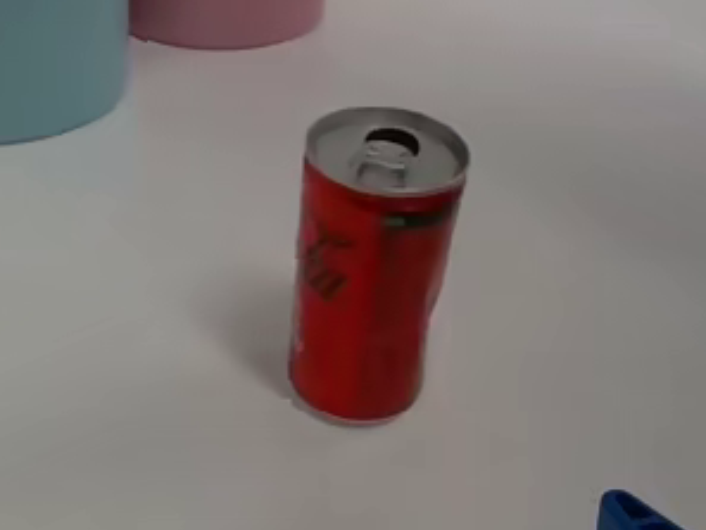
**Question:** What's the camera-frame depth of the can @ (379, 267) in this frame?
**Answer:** 11.5 in.

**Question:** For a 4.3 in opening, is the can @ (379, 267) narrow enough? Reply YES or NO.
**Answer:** YES.

